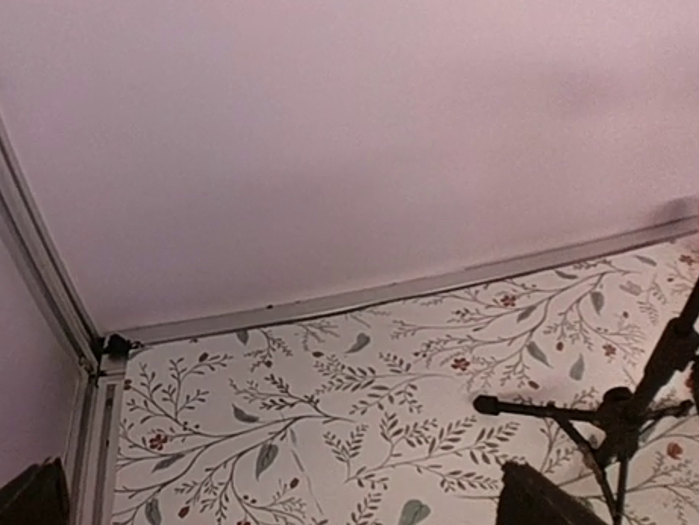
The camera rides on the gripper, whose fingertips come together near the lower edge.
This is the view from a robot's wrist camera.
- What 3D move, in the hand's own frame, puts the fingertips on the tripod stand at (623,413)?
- 8.6 inches to the right, 4.9 inches down, 5.1 inches forward
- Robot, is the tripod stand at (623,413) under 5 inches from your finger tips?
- no
